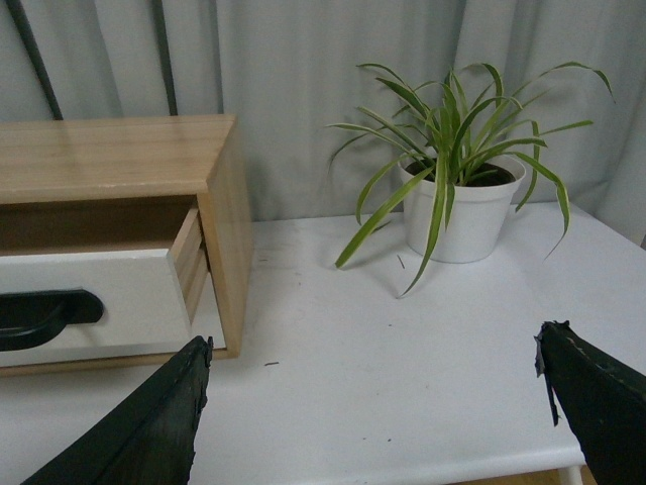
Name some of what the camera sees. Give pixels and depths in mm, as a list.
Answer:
- drawer (102, 293): 262 mm

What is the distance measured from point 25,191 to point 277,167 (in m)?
0.403

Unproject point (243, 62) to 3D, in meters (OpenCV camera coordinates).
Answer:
(-0.117, -0.273, 0.590)

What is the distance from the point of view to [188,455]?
0.290 ft

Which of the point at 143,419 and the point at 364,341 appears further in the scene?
the point at 364,341

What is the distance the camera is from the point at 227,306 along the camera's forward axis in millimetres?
418

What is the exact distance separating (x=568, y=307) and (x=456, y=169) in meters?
0.246

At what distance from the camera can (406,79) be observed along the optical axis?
2.080ft

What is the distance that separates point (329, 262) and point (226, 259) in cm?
24.6

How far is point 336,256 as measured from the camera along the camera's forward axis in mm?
650

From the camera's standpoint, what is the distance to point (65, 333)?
0.276 m

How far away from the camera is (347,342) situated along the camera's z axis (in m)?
0.481

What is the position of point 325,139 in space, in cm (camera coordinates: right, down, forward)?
(0.4, -18.0, 67.3)

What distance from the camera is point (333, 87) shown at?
2.052 feet

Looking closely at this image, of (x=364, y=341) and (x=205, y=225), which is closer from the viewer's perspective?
(x=205, y=225)

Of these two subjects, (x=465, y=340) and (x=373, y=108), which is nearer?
(x=465, y=340)

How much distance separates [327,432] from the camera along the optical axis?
0.378 meters

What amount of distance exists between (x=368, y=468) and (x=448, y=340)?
0.629 feet
